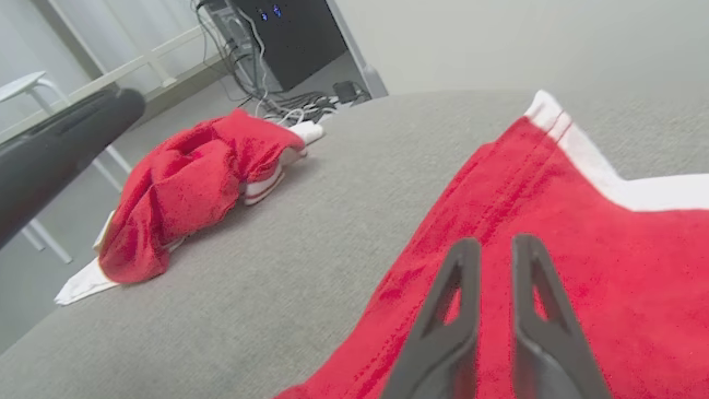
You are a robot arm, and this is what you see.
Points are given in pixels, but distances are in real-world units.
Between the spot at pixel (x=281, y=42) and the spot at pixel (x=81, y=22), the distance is 1.23 metres.
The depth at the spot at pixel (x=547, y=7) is 0.71 metres.
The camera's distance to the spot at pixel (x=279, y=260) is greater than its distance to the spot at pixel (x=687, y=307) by 0.23 metres.
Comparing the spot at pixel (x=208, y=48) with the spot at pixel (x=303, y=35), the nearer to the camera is the spot at pixel (x=303, y=35).
